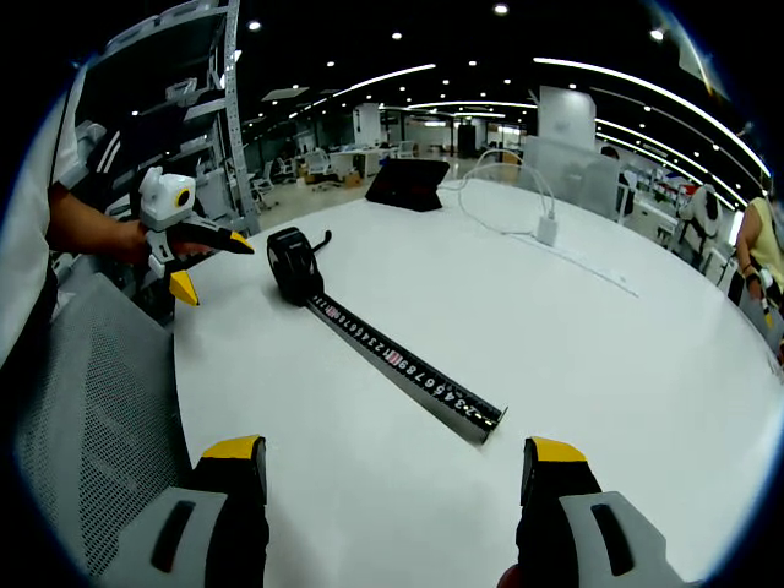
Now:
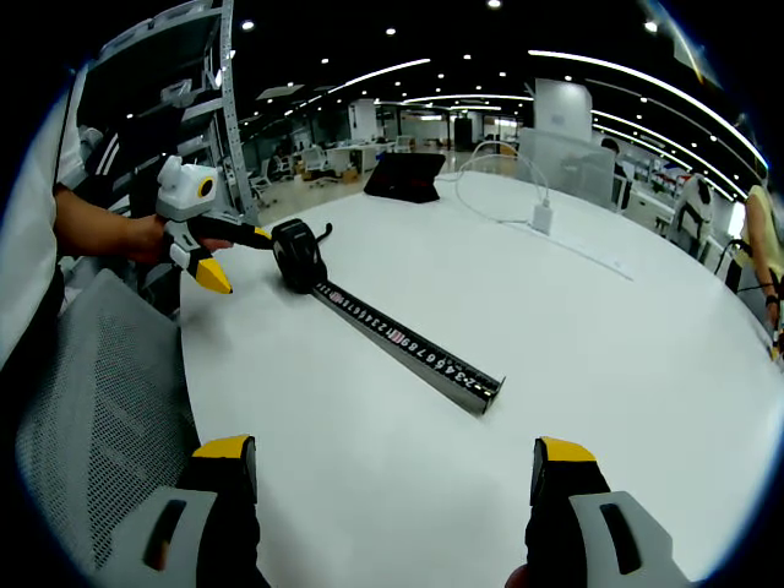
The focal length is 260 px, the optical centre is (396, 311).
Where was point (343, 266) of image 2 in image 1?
[341, 277]
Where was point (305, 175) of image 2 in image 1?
[308, 179]
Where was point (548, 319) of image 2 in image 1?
[552, 339]
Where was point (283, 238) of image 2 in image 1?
[278, 247]
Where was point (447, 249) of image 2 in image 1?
[449, 261]
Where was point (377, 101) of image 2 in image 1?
[382, 105]
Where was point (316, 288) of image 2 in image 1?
[312, 301]
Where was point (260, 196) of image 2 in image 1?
[262, 198]
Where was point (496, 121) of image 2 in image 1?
[500, 129]
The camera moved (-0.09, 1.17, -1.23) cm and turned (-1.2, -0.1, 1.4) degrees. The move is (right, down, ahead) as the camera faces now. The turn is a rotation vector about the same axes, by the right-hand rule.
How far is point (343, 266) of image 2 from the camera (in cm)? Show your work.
Match in image 1: (341, 277)
Lens distortion: small
Corrected for the turn = (341, 277) rotated by (1.2, 0.1, -1.4) degrees = (340, 273)
Shift in y = 273 - 266 = 7 px, too small to triangulate
Depth by eye ≈ 35.5 cm
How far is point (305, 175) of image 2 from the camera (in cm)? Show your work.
Match in image 1: (308, 179)
Lens distortion: too large to triangulate
Depth by eye ≈ 407.3 cm
